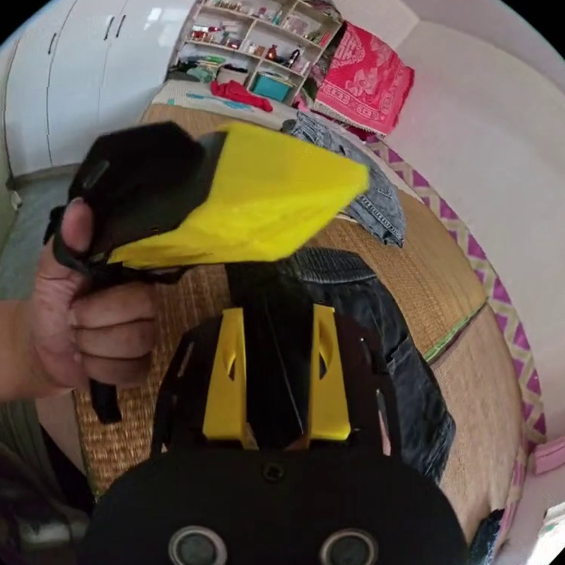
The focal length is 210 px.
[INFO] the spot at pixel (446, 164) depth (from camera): 1.55 meters
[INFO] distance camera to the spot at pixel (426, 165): 1.72 meters
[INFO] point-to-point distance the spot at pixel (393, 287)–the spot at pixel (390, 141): 2.34 meters
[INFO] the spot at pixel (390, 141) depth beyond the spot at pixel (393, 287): 1.42 meters
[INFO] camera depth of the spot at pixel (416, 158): 1.80 meters
